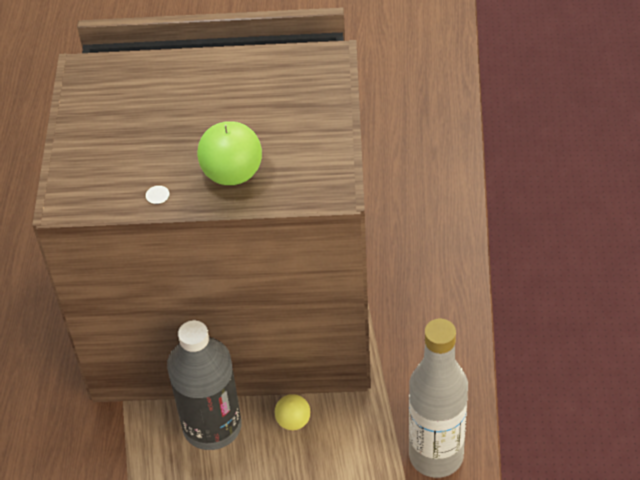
Q1. How far into the scene is the bottle @ <437, 404>, counting from the camera (meters)? A rough figure will do.
A1. 1.4 m

Q2. I want to know how far the coin @ <157, 195> is from the camera. Report lengths in meters. A rough figure will do.
A2. 1.3 m

Q3. If you measured from the camera, how much farther would the spot at <481, 48> be than the ball @ <292, 412> (meters)? A rough figure will do.
A3. 1.4 m

